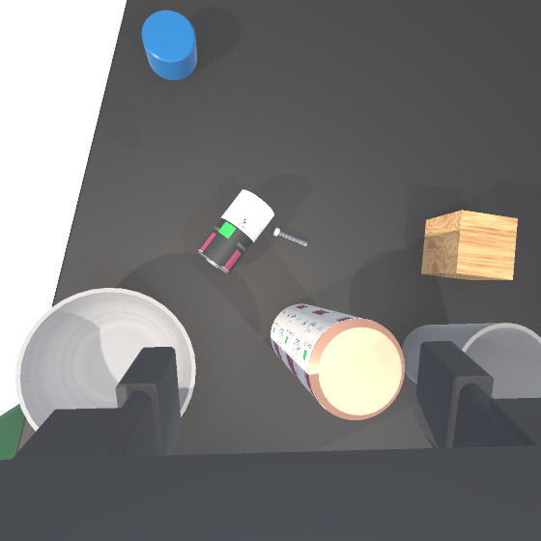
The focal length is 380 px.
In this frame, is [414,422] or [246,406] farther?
[414,422]

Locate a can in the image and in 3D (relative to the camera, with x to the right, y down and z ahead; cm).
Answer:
(340,359), at (3.6, 4.6, 19.2)

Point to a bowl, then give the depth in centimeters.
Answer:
[95, 351], 29.6 centimeters

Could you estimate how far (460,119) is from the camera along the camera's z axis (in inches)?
13.98

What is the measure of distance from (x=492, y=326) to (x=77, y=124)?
1.12m

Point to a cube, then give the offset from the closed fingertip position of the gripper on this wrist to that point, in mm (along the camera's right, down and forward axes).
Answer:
[469,246], offset (150, -52, 186)

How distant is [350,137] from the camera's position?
0.34 metres

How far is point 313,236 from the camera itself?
0.33 meters

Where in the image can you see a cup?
(490, 351)

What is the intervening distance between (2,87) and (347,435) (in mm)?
1211

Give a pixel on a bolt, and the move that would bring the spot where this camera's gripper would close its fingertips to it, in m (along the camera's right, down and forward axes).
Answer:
[289,237], offset (0.008, -0.062, 0.210)

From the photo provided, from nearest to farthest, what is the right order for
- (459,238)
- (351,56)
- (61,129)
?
(459,238) < (351,56) < (61,129)

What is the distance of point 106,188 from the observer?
30.4 centimetres

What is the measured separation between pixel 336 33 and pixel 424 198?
169 millimetres

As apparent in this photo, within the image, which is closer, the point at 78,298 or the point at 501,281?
the point at 78,298

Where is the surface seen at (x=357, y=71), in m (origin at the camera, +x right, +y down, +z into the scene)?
(0.079, -0.180, 0.340)

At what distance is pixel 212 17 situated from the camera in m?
0.32

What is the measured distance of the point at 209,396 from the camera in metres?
0.31

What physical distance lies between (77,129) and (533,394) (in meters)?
1.15

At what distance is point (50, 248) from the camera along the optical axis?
3.322 ft

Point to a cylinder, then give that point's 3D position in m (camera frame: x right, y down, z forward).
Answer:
(170, 44), at (-0.076, -0.172, 0.286)

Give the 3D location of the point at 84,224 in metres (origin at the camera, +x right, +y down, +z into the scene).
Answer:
(-0.149, -0.037, 0.301)

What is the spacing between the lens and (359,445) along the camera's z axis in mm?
332
